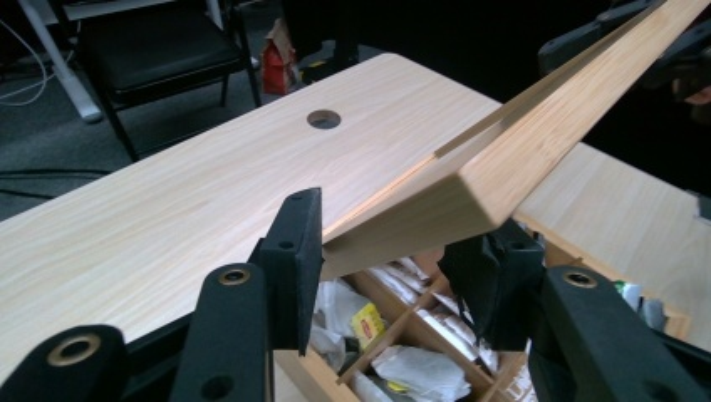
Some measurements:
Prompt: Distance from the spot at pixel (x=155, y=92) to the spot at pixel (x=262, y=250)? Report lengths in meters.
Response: 1.107 meters.

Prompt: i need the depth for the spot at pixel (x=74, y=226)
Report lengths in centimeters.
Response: 37.4 centimeters.

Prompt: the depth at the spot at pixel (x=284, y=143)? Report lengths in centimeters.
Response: 48.8 centimeters.

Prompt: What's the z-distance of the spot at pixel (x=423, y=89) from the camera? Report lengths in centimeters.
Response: 60.4 centimeters.

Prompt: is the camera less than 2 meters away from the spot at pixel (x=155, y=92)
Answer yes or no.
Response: Yes.

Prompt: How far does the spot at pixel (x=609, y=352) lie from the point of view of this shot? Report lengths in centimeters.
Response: 5.1 centimeters.

